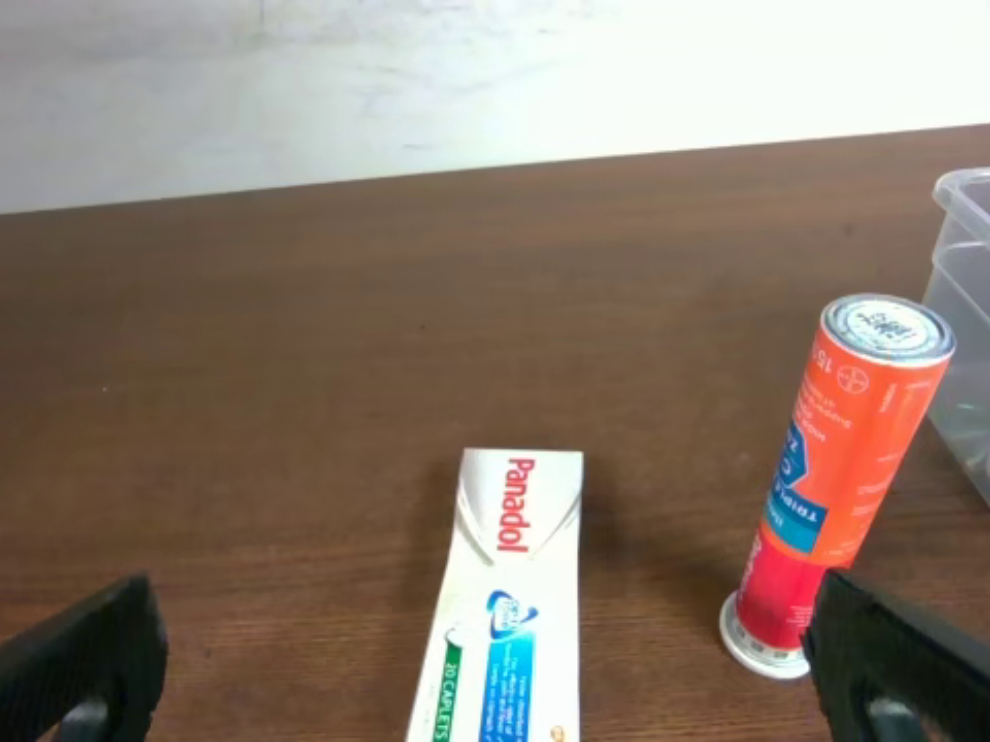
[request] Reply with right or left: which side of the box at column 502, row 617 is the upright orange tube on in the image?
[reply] right
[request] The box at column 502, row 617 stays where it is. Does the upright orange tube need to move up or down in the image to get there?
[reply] down
